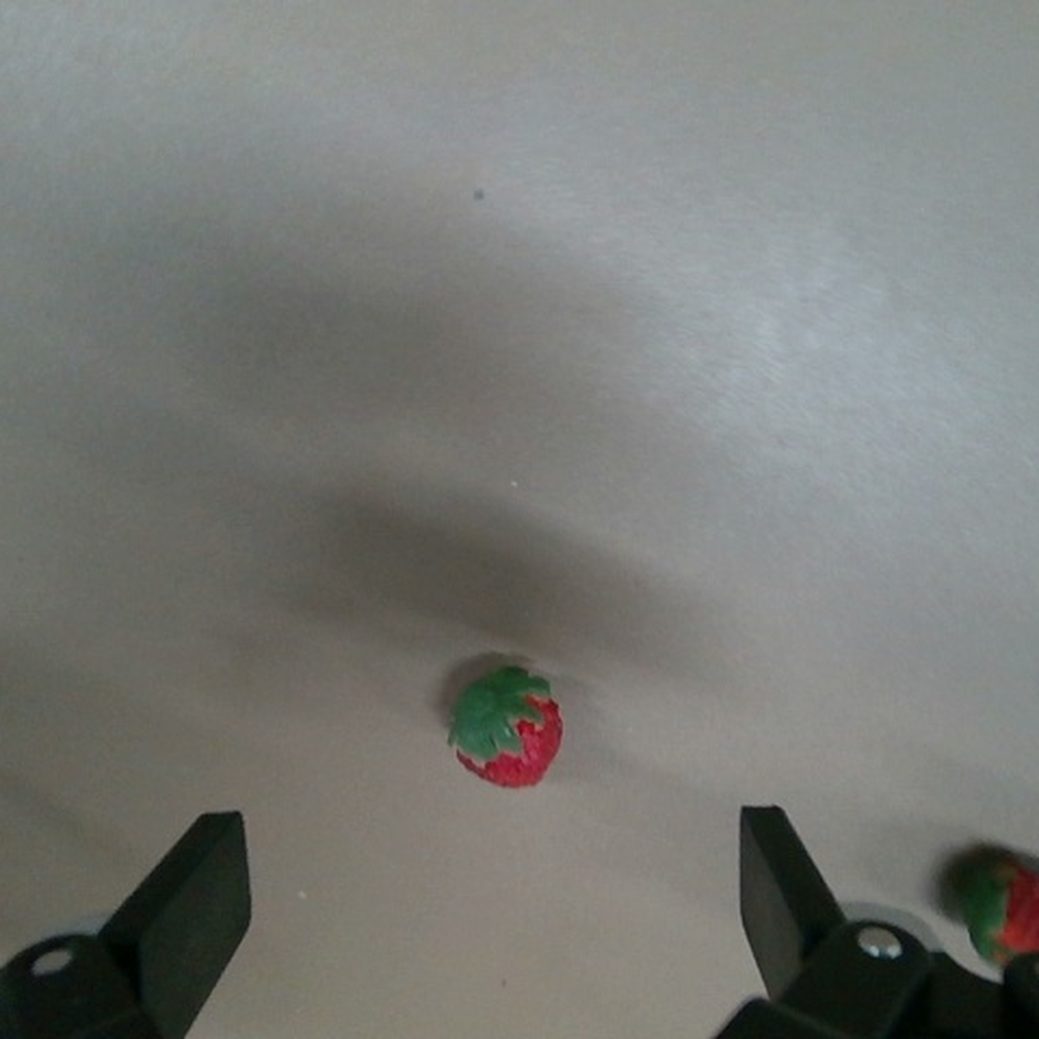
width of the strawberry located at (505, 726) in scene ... 2.9 cm.
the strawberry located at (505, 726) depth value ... 22.3 cm.
